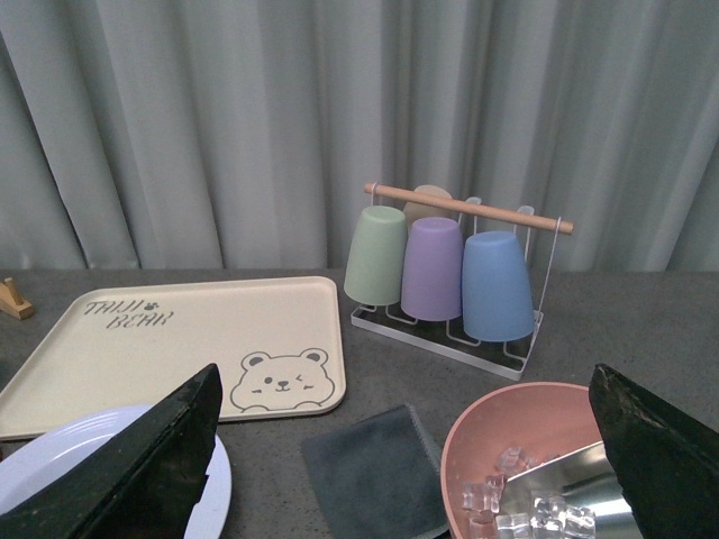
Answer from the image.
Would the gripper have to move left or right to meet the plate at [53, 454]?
left
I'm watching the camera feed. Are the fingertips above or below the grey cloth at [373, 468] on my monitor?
above
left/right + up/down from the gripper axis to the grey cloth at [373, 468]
0.3 cm right; 28.5 cm down
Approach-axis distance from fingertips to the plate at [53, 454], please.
19.4 cm
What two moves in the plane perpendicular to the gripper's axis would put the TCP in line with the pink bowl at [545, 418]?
14.9 cm right; 22.5 cm down
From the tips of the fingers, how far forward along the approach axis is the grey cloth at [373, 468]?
18.6 cm
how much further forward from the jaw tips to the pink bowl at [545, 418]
19.1 cm
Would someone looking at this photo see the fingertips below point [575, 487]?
no
